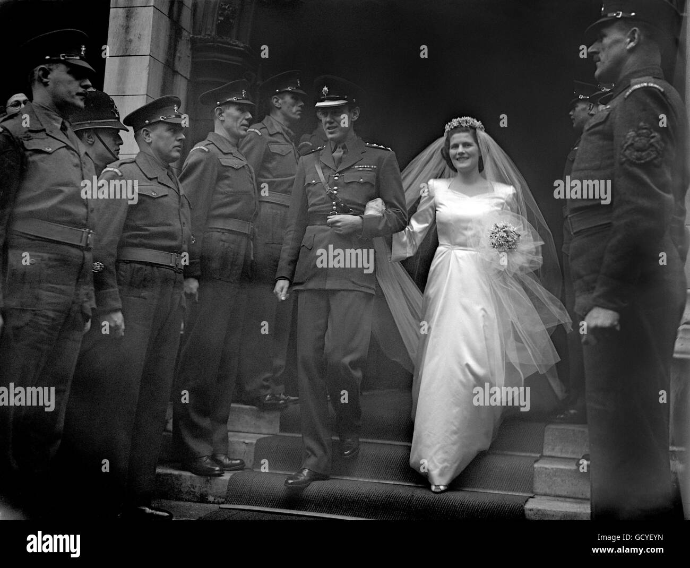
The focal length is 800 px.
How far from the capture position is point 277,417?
5.02 meters

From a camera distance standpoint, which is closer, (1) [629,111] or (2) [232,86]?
(1) [629,111]

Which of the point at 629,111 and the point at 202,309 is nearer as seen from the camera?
the point at 629,111

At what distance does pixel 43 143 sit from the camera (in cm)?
470

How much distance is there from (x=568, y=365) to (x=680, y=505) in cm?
98

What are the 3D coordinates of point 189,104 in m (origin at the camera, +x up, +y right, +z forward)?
(1.17, -1.01, 5.22)

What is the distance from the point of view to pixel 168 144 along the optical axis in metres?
4.93

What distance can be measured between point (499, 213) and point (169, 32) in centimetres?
254

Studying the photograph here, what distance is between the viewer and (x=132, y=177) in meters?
4.80

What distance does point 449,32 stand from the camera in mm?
5094

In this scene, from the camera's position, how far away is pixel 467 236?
4.76m

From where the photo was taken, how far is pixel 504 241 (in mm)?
4695

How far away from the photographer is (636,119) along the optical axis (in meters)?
4.15

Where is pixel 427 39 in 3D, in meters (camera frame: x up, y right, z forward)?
(1.58, 0.53, 5.16)

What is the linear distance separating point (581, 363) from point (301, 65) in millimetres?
2551

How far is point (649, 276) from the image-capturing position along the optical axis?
4180 mm

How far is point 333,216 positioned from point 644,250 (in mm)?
1755

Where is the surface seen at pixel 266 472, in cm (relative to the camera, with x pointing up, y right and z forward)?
(-114, -47, 483)

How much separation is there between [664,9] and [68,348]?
3943 millimetres

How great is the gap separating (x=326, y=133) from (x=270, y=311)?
116 cm
